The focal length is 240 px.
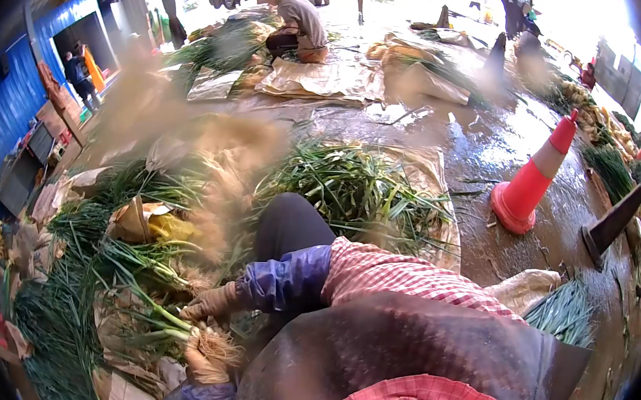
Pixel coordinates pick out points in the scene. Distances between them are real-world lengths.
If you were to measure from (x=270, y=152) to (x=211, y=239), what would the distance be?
1.861 feet

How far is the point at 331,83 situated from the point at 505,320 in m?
1.75

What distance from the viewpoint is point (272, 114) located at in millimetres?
1450

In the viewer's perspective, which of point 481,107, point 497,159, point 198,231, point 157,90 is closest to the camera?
point 198,231

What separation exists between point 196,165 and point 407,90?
1.45 m

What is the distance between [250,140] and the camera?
1.16m

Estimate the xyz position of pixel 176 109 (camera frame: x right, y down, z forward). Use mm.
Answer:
(-1140, -724, 1517)

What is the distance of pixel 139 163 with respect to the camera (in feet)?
2.88

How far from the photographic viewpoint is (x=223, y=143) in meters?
1.02

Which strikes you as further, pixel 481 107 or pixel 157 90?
pixel 157 90

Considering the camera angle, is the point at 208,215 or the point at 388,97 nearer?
the point at 208,215

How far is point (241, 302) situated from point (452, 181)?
109.4cm

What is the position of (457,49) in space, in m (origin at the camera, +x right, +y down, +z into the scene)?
(1.912, -2.110, 2.369)

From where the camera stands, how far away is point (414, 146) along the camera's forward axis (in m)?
1.21

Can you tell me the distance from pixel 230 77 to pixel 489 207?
206.8 centimetres

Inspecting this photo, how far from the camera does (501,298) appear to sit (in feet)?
2.25

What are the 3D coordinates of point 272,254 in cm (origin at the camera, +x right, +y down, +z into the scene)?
(-10.4, 11.8, 49.6)

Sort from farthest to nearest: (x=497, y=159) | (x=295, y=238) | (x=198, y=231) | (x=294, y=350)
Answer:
(x=497, y=159) > (x=198, y=231) > (x=295, y=238) > (x=294, y=350)

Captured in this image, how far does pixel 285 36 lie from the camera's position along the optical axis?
183.0cm

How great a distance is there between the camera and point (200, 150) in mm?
933

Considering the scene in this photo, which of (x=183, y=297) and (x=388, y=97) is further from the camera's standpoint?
(x=388, y=97)

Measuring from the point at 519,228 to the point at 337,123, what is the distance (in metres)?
1.19

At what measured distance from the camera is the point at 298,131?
133.3 cm
